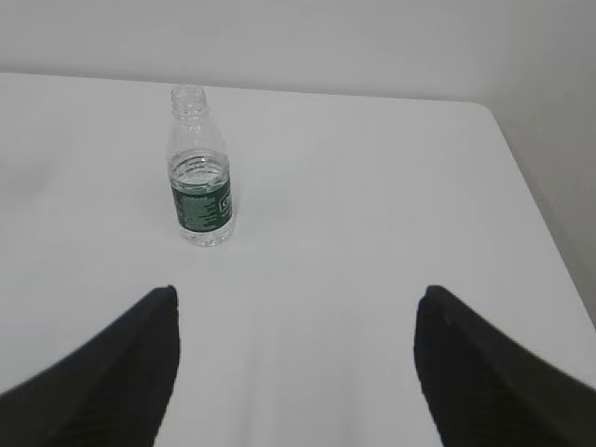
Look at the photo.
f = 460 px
Operator: How far and in which direction is the label from the gripper's fingertips? Give it as x, y, z in inches using camera axes x right, y up, z backward.
Robot: (-3.8, 0.7, -13.4)
Operator: Suppose the camera sits at the origin with axes x right, y up, z backward. Where, in inches, is the bottle?
Robot: (-3.8, 1.8, -17.1)
